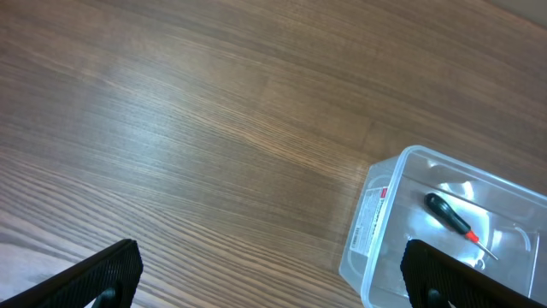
Question: From fingertips to the black-and-red screwdriver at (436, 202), what's the distance?
Answer: approximately 0.37 m

